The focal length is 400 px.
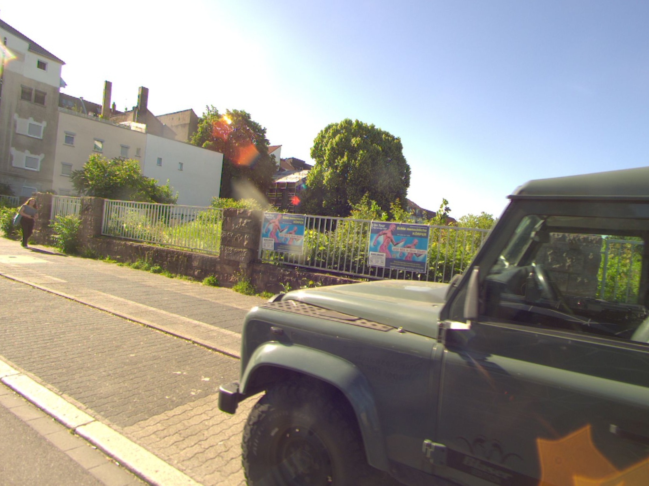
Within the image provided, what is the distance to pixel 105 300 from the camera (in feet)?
23.5

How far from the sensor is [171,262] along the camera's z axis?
10.8 metres

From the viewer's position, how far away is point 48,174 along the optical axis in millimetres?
49729

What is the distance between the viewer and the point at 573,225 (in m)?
1.52

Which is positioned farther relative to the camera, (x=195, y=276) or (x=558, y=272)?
(x=195, y=276)

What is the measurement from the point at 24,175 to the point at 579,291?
58.7 m

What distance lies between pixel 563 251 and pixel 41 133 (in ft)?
195

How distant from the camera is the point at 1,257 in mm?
11144

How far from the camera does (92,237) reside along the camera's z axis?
13063 millimetres

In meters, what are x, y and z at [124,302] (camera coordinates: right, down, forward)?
(-3.44, 1.00, 7.09)

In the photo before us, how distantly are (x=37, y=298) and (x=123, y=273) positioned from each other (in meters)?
3.57

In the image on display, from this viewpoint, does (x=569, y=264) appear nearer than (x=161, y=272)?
Yes

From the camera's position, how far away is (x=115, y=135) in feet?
178

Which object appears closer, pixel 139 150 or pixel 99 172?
pixel 99 172

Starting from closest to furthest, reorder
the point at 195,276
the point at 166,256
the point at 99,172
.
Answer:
the point at 195,276 < the point at 166,256 < the point at 99,172

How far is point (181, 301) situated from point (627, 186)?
7.32m

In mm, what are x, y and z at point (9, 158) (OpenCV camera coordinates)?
(-34883, -8920, 46668)

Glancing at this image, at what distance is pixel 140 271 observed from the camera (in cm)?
1125

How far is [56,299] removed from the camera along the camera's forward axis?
7067 mm

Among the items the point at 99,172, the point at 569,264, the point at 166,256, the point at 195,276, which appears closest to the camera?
the point at 569,264

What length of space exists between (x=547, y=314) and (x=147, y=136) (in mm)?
62145

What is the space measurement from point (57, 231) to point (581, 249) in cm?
1543

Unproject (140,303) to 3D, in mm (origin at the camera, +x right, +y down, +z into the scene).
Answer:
(-3210, 1025, 7163)
